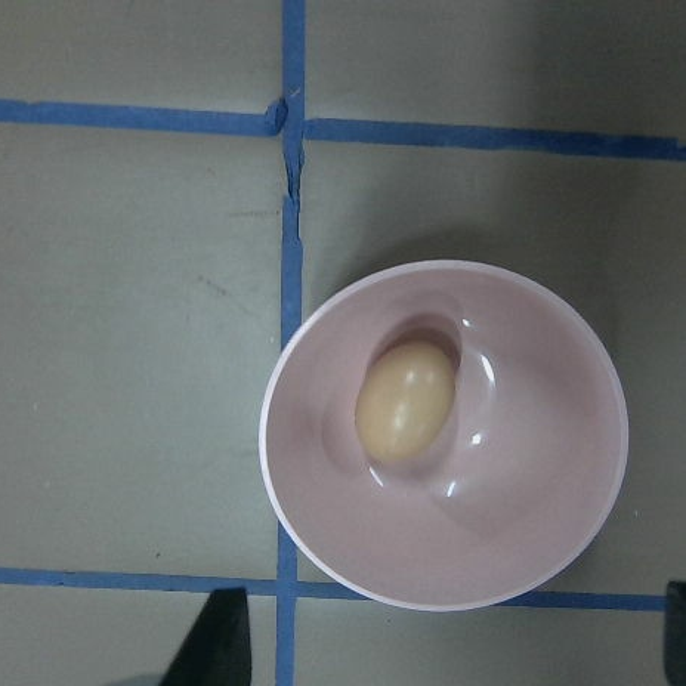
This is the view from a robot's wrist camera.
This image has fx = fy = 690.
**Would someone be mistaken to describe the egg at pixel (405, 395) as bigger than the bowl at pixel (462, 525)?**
Yes

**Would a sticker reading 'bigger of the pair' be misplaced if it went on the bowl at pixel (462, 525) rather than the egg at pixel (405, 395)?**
No

